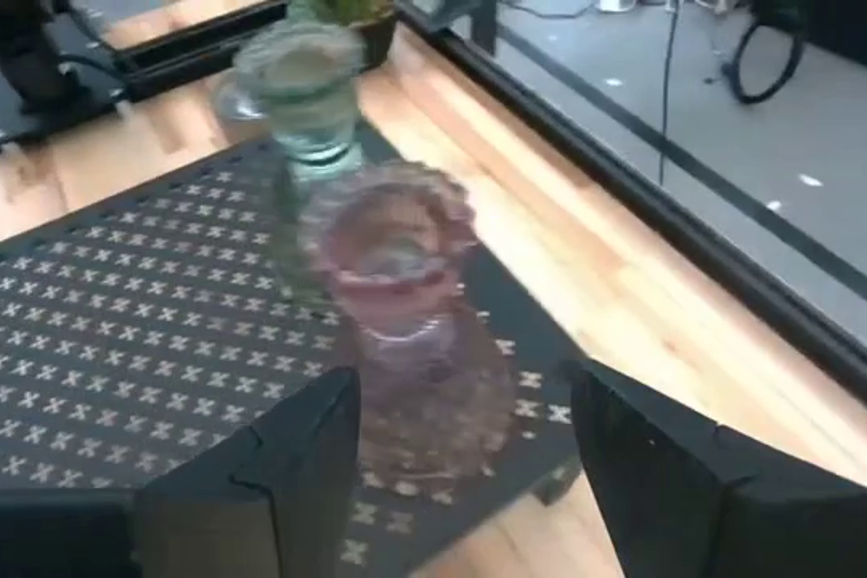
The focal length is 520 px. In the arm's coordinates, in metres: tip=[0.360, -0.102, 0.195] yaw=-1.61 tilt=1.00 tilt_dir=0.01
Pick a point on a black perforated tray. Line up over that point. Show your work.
Black perforated tray: pixel (113, 337)
Where the gripper would land: (469, 482)
Offset right in the image ≈ -0.141 m
Offset up in the image ≈ 0.059 m
Image right, in the arm's axes = (cos(yaw), sin(yaw)) = (cos(-1.61), sin(-1.61)) = (-0.039, -0.999)
Image up, in the arm's axes = (-sin(yaw), cos(yaw)) = (0.999, -0.039)
Move = offset right · image right + offset up · image up = -0.141 · (-0.039, -0.999) + 0.059 · (0.999, -0.039) = (0.064, 0.139) m
Goal = tip + move = (0.360, -0.102) + (0.064, 0.139) = (0.424, 0.037) m
Length of the move = √(0.064² + 0.139²) = 0.153 m
Lined up before moving (within 0.02 m)? 0.153 ≥ 0.02, so no
